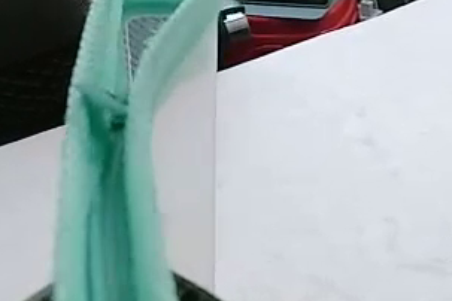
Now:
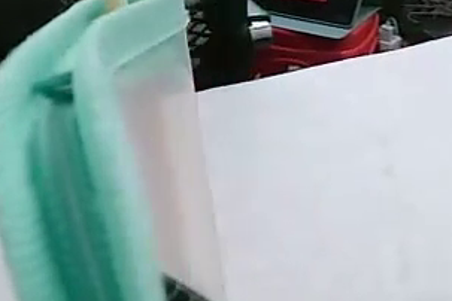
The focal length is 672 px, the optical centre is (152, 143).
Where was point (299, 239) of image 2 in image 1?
[288, 221]
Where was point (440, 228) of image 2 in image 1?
[428, 193]
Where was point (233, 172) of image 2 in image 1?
[217, 164]
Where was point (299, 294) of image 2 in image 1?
[293, 276]
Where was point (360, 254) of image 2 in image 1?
[350, 228]
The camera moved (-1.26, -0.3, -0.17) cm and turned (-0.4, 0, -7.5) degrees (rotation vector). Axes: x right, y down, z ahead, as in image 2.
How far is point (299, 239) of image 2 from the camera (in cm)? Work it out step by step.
Match in image 1: (288, 221)
Lens distortion: small
Without the rotation = (288, 221) rotated by (0.4, 0, 7.5) degrees = (277, 233)
Parallax in x = 277 - 299 = -22 px
Pixels from centre = 277 - 152 = 125 px
Depth = (focal length * move right - pixels from centre * move ahead) / parallax = (672 * (-1.26) - 125 * (-0.17)) / (-22) = (-846.72 - (-21.25)) / (-22) = -825.47 / (-22) = 37.5 cm
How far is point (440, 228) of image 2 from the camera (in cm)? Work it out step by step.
Match in image 1: (428, 193)
Lens distortion: small
Without the rotation = (428, 193) rotated by (0.4, 0, 7.5) degrees = (419, 224)
Parallax in x = 419 - 440 = -21 px
Pixels from centre = 419 - 152 = 267 px
Depth = (focal length * move right - pixels from centre * move ahead) / parallax = (672 * (-1.26) - 267 * (-0.17)) / (-21) = (-846.72 - (-45.39)) / (-21) = -801.33 / (-21) = 38.2 cm
